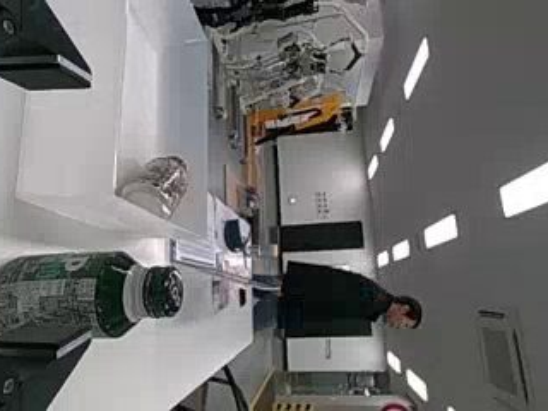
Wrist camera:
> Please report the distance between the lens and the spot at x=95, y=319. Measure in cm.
I'd say 24.7 centimetres.
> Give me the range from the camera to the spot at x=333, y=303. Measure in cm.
Estimated at 210.8 centimetres.
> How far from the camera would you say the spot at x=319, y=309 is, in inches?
Estimated at 82.7 inches.
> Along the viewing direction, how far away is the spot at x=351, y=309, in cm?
Roughly 211.4 centimetres from the viewpoint.
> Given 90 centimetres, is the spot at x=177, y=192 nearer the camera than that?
yes
